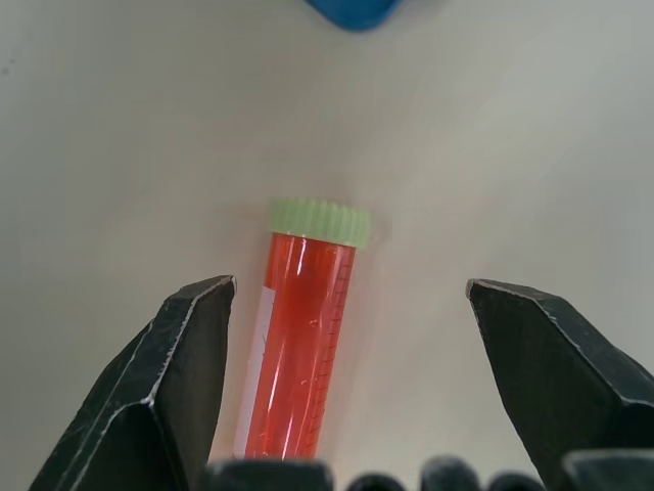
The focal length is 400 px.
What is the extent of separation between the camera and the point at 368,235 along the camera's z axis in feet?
0.492

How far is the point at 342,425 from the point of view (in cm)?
14.9

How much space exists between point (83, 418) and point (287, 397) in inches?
3.30

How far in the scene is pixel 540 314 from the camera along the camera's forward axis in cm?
7.4

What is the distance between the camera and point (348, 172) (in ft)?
0.496

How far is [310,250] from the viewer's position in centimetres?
13.1

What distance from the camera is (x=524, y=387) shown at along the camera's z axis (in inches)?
3.09

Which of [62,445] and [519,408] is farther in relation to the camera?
[519,408]

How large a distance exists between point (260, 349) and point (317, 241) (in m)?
0.041

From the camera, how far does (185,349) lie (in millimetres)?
67

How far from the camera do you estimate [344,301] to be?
14.0 centimetres

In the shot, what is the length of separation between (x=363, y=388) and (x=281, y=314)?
44 mm

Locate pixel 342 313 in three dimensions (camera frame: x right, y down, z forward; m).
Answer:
(0.007, 0.024, 0.141)

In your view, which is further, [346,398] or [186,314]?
[346,398]

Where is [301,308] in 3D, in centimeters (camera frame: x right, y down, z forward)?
(-0.7, 2.1, 13.1)

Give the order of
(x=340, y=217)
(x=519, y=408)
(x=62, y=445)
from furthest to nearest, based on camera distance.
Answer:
(x=340, y=217)
(x=519, y=408)
(x=62, y=445)

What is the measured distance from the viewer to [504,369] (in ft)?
0.285

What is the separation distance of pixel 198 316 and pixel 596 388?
0.219 ft

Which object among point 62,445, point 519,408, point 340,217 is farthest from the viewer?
point 340,217

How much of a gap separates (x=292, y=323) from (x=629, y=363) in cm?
9.0

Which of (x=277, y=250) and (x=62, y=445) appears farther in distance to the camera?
(x=277, y=250)

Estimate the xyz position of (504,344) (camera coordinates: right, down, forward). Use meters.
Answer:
(0.039, 0.021, 0.087)
